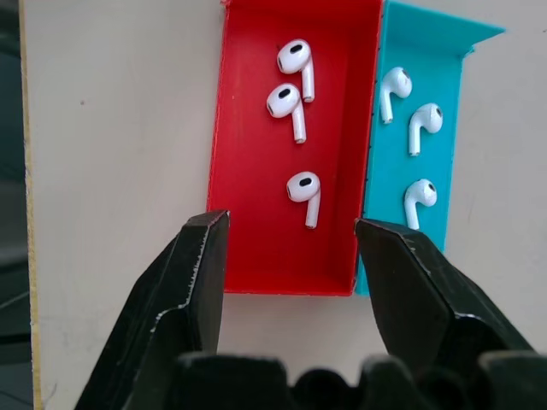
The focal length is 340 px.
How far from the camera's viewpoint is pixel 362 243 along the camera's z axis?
100 millimetres

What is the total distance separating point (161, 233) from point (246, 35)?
11.6 cm

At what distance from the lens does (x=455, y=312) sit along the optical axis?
2.37 inches

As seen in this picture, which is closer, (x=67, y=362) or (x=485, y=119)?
(x=67, y=362)

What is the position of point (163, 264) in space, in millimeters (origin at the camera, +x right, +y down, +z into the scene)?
(-22, 13, 69)

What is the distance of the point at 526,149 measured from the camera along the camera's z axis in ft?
0.738

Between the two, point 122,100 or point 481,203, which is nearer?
point 122,100

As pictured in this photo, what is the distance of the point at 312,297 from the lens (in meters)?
0.195

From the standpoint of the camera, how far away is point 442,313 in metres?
0.062

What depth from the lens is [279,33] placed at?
18.5 cm

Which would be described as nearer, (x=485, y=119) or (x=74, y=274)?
(x=74, y=274)

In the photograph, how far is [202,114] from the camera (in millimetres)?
181

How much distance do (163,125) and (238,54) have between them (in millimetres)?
56

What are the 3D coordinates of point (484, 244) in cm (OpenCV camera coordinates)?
(14.3, 2.7, 22.0)

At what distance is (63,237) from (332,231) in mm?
142

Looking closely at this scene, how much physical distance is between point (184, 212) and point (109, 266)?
0.047 m

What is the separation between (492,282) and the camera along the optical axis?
0.729 ft

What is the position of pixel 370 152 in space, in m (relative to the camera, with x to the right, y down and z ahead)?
(0.052, -0.026, 0.169)

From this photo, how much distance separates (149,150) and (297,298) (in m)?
0.116

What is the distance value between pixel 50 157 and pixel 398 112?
19.3 cm

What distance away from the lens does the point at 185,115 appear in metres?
0.179
